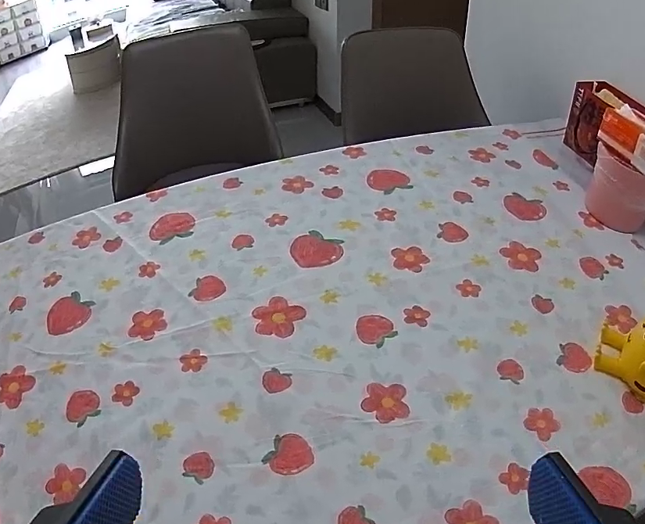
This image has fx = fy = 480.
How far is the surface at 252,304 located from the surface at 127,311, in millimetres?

178 mm.

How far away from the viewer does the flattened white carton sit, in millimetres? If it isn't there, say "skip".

skip

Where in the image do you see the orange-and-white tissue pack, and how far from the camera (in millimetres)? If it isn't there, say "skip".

637,138, 646 mm

